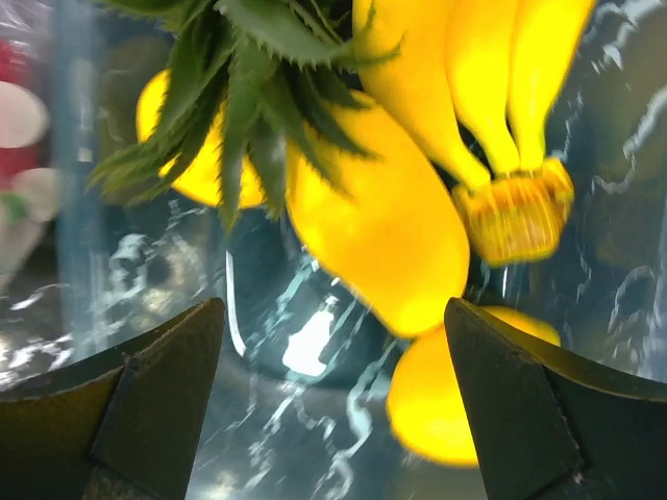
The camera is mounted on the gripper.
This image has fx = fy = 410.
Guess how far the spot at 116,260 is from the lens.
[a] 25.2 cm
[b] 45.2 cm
[a]
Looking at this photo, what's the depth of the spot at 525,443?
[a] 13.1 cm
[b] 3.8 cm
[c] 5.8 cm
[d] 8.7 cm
[d]
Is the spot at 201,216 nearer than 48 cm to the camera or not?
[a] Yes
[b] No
[a]
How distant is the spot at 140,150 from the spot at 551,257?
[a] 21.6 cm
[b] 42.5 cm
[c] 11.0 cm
[a]
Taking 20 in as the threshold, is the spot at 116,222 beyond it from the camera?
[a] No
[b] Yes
[a]
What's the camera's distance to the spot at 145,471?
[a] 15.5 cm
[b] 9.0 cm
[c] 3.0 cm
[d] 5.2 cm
[b]
